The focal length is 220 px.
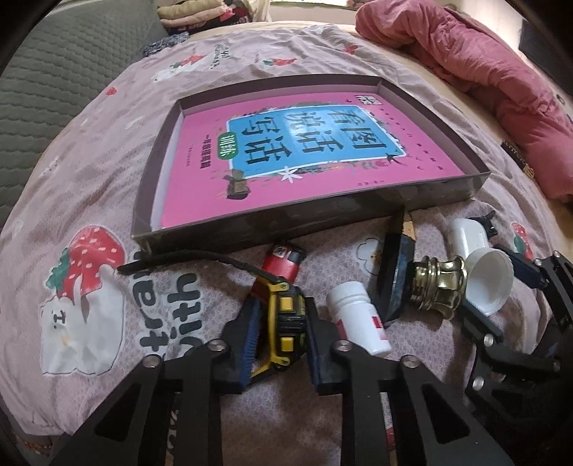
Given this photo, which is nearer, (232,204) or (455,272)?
(455,272)

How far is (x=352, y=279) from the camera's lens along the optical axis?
143 mm

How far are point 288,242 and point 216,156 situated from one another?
115mm

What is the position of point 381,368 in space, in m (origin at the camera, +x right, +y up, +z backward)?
(0.034, -0.043, -0.063)

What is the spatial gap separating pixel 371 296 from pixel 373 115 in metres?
0.223

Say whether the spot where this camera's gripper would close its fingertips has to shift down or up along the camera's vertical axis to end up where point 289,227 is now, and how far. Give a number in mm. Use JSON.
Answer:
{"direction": "up", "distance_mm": 46}

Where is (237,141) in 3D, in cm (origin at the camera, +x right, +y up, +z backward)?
(-4.6, 10.6, -20.3)

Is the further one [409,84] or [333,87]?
[409,84]

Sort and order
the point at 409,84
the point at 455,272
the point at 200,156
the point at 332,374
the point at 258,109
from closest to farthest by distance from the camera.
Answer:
the point at 332,374, the point at 455,272, the point at 200,156, the point at 258,109, the point at 409,84

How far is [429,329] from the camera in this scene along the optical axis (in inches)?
4.59

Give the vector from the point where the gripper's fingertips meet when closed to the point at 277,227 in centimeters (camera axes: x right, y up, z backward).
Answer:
(-0.3, 4.6, -0.7)

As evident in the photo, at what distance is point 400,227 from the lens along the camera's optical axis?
0.463 feet

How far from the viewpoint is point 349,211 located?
139 millimetres

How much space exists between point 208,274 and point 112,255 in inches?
3.76

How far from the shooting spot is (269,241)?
0.149 metres

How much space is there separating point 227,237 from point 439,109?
0.420 metres

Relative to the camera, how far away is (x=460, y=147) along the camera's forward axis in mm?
164

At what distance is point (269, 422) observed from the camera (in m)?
0.099

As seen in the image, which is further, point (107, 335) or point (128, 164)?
point (128, 164)

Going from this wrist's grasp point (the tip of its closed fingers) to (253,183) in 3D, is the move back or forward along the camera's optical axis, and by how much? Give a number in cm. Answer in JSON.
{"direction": "forward", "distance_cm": 4.0}

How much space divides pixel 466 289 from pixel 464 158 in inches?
6.25

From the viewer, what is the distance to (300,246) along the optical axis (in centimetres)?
15.3

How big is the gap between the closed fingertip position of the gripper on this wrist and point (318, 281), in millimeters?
29

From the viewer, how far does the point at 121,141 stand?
0.226m

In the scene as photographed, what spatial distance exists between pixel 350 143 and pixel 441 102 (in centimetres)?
28.1

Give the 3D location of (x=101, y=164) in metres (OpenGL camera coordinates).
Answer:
(-0.232, 0.104, -0.198)

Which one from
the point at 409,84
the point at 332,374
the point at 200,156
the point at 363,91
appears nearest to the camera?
the point at 332,374
